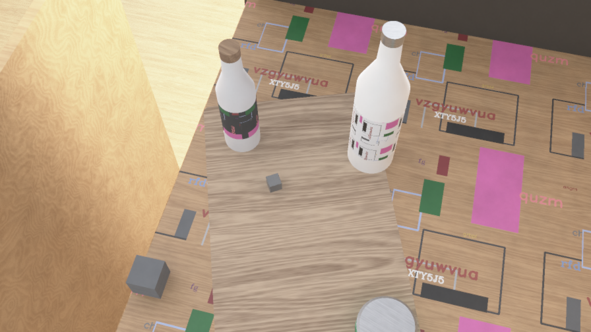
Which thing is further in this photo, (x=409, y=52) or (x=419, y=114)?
(x=409, y=52)

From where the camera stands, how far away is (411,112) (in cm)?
106.6

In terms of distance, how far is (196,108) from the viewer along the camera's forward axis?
2.202 meters

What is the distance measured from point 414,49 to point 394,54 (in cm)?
37.4

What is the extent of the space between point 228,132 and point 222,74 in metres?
0.129

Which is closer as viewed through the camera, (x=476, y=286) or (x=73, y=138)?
(x=476, y=286)

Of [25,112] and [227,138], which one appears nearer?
[227,138]

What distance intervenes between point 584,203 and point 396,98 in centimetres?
38.4

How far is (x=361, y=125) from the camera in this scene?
0.903m

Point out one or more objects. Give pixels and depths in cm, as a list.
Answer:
- block (274, 182): 97.5 cm
- bottle (379, 105): 84.2 cm

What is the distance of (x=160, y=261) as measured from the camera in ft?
2.908

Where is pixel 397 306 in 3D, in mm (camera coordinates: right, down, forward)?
(143, 198, 859)

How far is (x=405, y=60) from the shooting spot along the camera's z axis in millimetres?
1125

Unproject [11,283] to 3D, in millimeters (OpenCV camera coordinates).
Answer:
(-533, 221, 1149)

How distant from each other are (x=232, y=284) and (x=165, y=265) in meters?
0.103

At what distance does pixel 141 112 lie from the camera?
158.4 centimetres

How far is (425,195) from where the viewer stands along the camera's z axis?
98.5 centimetres

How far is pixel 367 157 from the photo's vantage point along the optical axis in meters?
0.964
